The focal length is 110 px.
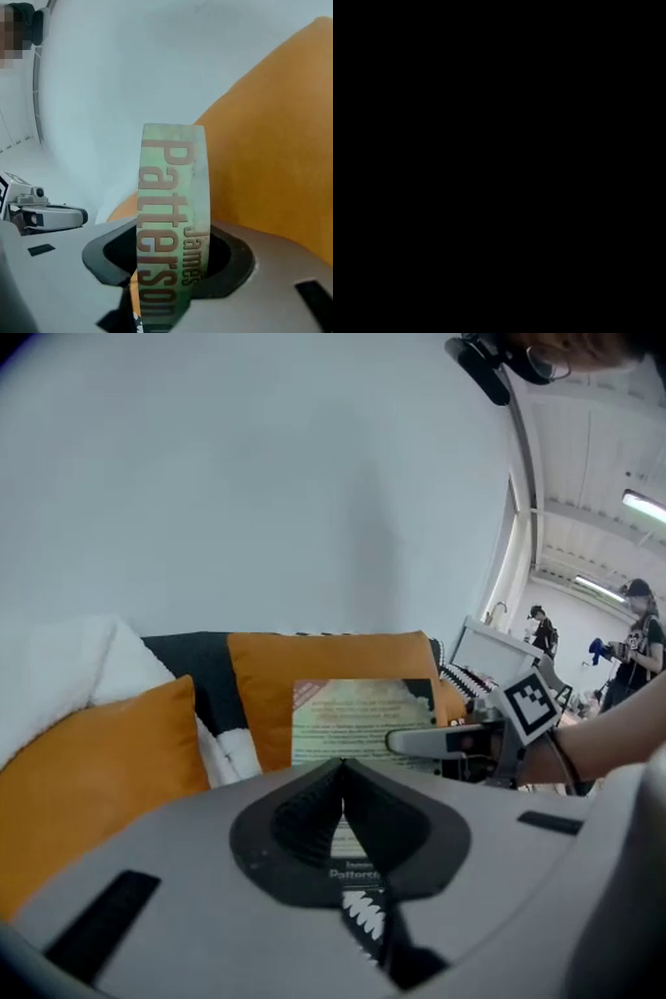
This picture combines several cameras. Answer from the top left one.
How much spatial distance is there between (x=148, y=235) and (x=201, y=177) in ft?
0.183

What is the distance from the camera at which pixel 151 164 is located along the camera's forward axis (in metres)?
0.080

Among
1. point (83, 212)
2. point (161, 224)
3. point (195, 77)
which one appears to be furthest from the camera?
point (195, 77)

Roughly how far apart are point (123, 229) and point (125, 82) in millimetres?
479

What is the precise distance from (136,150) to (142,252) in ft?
1.505

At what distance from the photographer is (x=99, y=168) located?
0.718 m

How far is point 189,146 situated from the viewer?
84mm

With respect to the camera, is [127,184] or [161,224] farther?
[127,184]

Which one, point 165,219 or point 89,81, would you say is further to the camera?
point 89,81

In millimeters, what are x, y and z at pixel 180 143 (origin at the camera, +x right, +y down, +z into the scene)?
(11, -18, 85)

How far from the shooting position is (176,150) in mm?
83

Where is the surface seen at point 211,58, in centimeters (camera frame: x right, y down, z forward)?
(12.2, -29.0, 21.5)

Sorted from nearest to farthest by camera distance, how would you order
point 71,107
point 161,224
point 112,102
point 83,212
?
point 161,224
point 83,212
point 112,102
point 71,107

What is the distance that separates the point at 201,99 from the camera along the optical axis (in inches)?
11.00

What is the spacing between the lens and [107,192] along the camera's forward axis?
738 mm

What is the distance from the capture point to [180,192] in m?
0.077

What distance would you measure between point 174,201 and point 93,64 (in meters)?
0.694

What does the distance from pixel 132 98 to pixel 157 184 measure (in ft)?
1.394

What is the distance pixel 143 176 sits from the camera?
78 mm

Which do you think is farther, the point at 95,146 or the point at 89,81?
the point at 95,146

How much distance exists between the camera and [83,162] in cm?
79.7

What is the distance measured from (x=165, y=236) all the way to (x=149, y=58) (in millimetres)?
449

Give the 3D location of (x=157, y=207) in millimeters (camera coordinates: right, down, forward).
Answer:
(-6, 28, 75)
